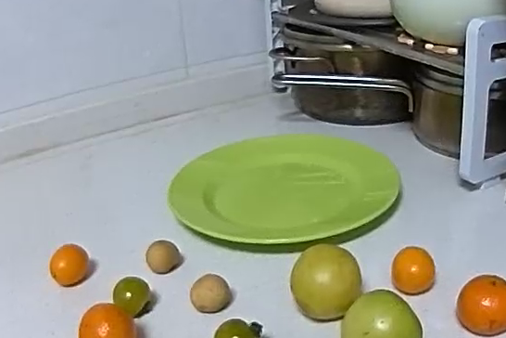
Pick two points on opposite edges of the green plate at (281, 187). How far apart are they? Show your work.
Physical span ≈ 21.8 cm
Opposite edges: (170, 189), (399, 189)
Span in the image = 399 - 170 = 229 px
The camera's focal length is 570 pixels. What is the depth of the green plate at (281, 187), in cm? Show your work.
Depth = focal length * physical span / span in the image = 570 * 21.8 / 229 = 54.3 cm
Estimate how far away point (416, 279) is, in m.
0.403
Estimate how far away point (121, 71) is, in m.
0.726
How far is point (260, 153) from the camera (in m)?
0.617
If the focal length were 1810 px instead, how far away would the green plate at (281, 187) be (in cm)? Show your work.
Depth = focal length * physical span / span in the image = 1810 * 21.8 / 229 = 172.3 cm
